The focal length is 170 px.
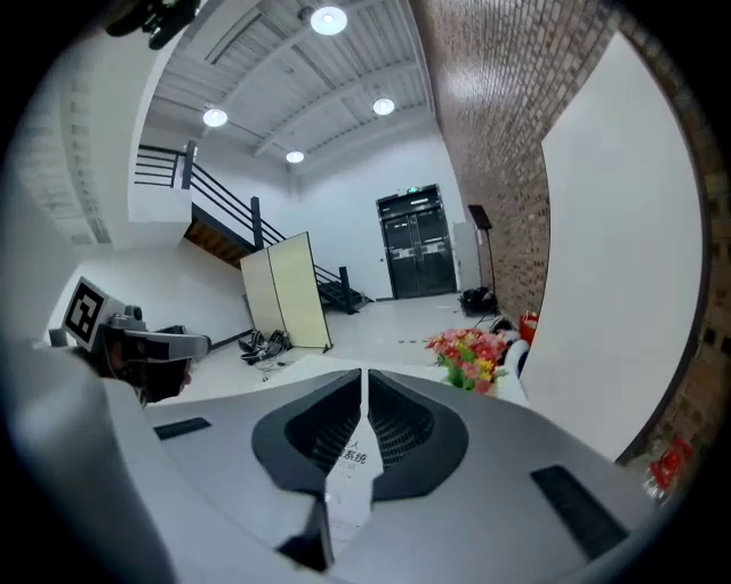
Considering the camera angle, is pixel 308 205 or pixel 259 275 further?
pixel 308 205

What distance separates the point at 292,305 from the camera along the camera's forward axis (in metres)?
2.66

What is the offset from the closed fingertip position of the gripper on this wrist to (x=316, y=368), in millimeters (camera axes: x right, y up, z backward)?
(-184, -265, -515)

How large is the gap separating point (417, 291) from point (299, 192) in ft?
18.82

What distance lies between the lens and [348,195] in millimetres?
5345

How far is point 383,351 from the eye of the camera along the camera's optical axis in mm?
2234

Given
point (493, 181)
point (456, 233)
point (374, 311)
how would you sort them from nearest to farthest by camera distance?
1. point (493, 181)
2. point (456, 233)
3. point (374, 311)

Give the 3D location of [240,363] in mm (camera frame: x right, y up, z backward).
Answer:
(-2133, -1291, -2411)

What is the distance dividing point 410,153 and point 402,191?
4.161 feet

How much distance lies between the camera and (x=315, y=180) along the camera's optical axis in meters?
5.66

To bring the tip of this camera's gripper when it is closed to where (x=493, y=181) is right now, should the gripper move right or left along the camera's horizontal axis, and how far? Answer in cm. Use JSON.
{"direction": "right", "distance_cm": 166.1}

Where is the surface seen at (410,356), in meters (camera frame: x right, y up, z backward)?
(0.546, -0.841, -1.978)

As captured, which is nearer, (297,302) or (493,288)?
(493,288)

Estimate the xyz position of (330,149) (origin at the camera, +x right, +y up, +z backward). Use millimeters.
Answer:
(-1258, 4947, -5137)

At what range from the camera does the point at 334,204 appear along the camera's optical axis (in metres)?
5.58

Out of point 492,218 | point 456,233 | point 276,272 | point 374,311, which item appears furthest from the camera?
point 374,311

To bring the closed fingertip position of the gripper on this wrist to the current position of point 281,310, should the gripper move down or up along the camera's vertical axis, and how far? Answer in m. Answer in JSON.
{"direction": "down", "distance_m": 0.347}

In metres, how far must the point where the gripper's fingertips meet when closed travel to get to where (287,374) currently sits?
0.65

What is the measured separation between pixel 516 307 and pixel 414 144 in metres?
5.32

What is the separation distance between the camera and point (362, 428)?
318 millimetres

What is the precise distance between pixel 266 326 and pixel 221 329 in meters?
1.68

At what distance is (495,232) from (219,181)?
250.00 inches

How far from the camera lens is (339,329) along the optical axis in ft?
11.42

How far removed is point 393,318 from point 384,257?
93.95 inches

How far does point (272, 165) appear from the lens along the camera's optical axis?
502.3 centimetres

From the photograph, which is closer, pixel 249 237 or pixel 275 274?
pixel 275 274

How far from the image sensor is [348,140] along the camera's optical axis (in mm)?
4859
